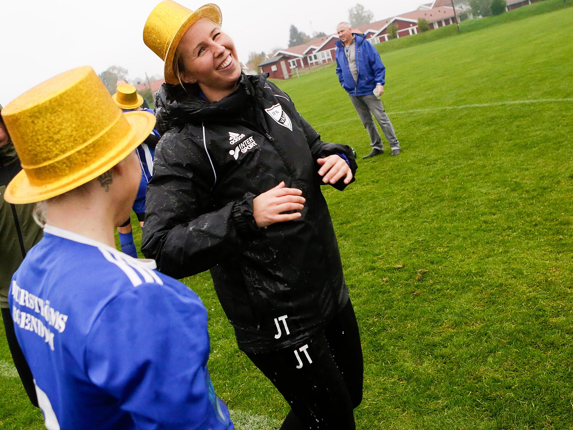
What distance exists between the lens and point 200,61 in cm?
227

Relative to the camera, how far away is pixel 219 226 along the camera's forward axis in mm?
2004

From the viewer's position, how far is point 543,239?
207 inches

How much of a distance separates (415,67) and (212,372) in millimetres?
22701

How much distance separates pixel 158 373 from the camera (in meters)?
1.16

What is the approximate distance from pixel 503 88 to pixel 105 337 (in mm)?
13646

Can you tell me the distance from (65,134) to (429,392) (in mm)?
3034

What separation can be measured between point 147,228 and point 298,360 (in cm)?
84

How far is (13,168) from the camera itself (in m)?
3.33

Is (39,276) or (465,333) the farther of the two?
(465,333)

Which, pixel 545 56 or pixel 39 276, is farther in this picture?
pixel 545 56

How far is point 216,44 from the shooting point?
2316 millimetres

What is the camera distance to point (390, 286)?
5.14 meters

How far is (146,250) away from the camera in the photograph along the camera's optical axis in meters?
2.07

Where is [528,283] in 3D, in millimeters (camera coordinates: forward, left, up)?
(4544, -2018, -575)

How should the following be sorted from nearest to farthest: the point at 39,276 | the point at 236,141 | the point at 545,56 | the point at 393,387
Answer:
the point at 39,276 → the point at 236,141 → the point at 393,387 → the point at 545,56

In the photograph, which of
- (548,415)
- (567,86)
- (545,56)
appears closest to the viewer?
(548,415)

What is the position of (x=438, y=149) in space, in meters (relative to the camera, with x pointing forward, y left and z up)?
(9.44, -2.64, 1.13)

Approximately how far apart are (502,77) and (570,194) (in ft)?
32.1

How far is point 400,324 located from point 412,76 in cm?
1830

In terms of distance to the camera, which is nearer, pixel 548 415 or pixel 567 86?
pixel 548 415

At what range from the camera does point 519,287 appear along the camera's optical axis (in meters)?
4.52

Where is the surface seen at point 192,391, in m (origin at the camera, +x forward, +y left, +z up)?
(1.20, 0.21, -0.40)
